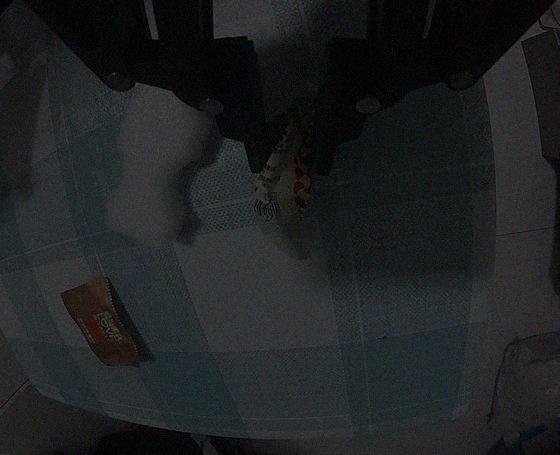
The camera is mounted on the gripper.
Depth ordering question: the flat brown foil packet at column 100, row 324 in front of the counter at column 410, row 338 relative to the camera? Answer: Nope
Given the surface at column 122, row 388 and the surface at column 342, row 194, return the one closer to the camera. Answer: The surface at column 342, row 194
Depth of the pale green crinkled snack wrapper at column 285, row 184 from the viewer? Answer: Around 116 millimeters
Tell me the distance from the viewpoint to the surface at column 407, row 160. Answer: Around 117 millimeters
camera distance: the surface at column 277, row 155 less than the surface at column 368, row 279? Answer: Yep
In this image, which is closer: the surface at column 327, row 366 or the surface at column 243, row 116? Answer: The surface at column 243, row 116
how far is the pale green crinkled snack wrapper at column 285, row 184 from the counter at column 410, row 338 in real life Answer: Around 101 millimeters
